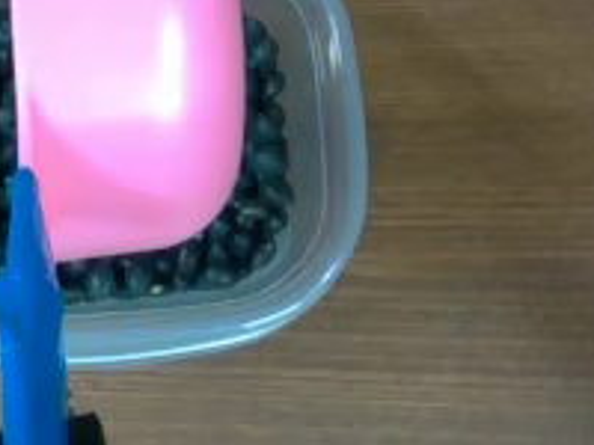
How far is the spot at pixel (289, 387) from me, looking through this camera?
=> ~32.4cm
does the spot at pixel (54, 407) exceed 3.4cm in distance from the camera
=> yep
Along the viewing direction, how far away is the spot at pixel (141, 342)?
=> ~24.6cm
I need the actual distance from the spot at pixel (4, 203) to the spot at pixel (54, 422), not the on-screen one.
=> ~20.8cm
